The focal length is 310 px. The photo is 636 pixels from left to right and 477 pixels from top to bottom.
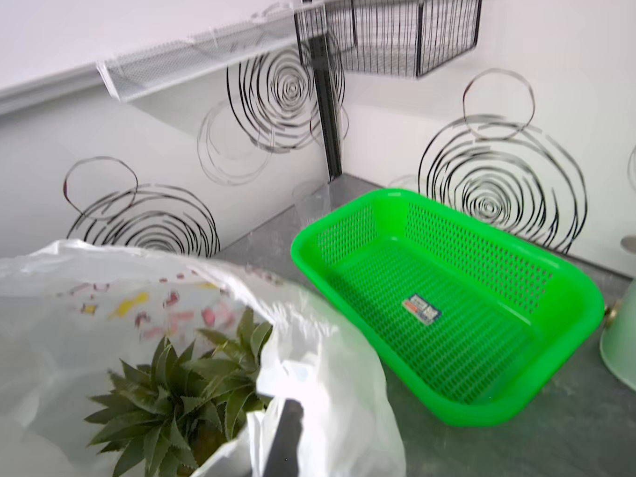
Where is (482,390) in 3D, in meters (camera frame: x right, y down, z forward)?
(0.204, 0.176, 0.408)

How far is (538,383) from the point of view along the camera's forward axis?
0.316 m

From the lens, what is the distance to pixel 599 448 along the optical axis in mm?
355

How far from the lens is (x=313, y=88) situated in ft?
2.686

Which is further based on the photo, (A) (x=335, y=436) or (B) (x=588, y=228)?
(B) (x=588, y=228)

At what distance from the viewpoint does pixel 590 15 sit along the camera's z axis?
42.5 centimetres

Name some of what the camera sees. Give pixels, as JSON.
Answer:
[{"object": "pineapple", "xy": [180, 401]}]

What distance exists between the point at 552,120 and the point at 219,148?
0.638 m

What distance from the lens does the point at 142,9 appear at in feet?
1.715

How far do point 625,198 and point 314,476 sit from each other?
25.28 inches

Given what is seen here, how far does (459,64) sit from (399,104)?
0.515 ft

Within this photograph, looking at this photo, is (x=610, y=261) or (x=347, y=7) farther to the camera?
(x=347, y=7)

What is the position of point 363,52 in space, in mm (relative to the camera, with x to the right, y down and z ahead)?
(92, -362, 645)

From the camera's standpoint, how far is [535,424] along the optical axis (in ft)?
1.241

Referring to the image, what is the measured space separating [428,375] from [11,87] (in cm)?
72.0

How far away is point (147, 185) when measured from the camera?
2.091ft

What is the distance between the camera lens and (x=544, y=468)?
0.348 m

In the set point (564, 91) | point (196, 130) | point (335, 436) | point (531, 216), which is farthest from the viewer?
point (196, 130)
